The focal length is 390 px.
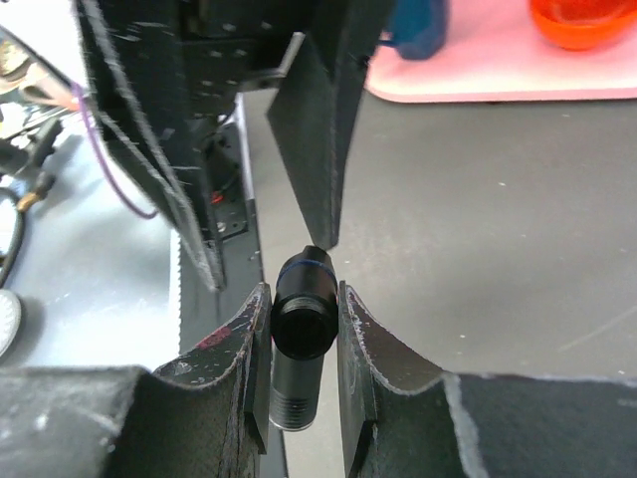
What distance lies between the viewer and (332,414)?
373mm

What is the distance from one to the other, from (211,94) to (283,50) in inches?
1.38

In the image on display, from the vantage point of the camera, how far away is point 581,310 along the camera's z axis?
338 millimetres

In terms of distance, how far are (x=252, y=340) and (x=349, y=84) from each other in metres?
0.102

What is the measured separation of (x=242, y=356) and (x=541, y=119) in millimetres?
463

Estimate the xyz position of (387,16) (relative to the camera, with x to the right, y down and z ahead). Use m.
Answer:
(0.024, -0.080, 0.136)

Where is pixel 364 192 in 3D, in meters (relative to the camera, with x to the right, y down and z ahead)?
(0.056, -0.060, 0.470)

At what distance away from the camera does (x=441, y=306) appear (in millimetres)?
382

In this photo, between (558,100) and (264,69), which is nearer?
(264,69)

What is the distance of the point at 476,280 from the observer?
1.248 feet

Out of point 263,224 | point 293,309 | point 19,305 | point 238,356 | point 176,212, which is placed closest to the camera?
point 238,356

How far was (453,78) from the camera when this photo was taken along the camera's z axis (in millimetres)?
460

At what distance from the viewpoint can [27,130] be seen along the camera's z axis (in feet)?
2.711

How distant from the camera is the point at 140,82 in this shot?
0.357 feet

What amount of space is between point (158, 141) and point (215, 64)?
0.149 ft

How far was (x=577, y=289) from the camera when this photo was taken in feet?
1.136

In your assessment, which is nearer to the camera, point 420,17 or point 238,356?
point 238,356

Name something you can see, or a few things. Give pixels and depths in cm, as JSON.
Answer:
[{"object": "small black connector", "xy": [304, 318], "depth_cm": 12.4}]
